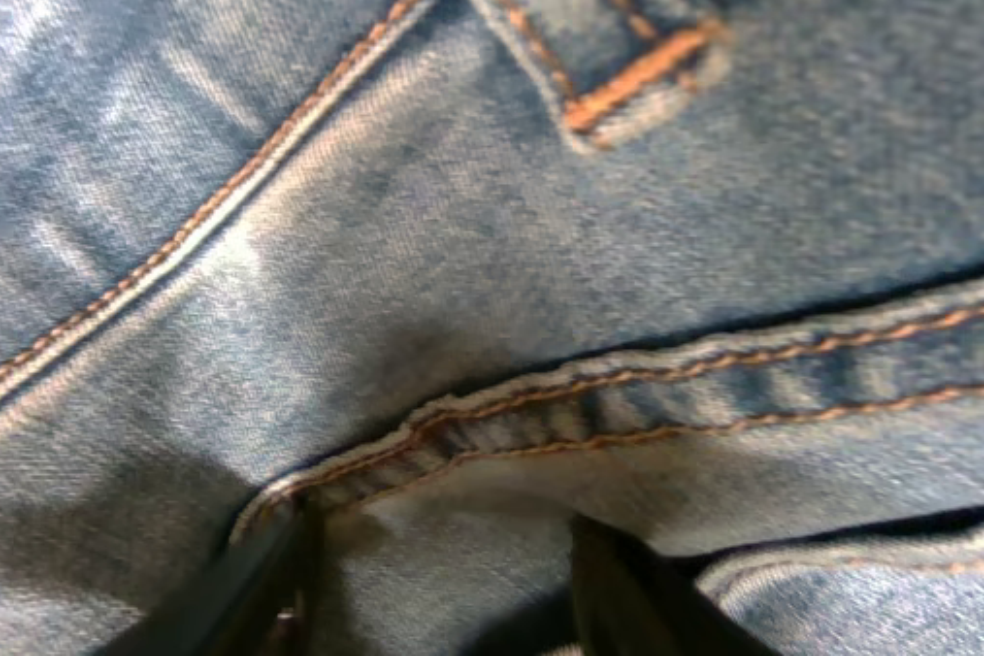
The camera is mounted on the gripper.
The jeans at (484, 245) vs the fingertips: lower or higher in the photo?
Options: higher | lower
higher
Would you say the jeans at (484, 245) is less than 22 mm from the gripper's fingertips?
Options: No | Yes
No
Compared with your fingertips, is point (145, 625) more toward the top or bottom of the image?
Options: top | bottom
bottom
